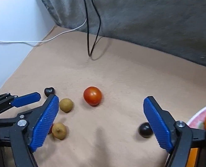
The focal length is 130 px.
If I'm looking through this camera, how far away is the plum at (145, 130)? About 0.162 meters.
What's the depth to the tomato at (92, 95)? About 0.212 meters.
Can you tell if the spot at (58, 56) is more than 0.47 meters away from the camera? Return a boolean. False
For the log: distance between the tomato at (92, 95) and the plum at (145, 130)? About 0.101 meters.
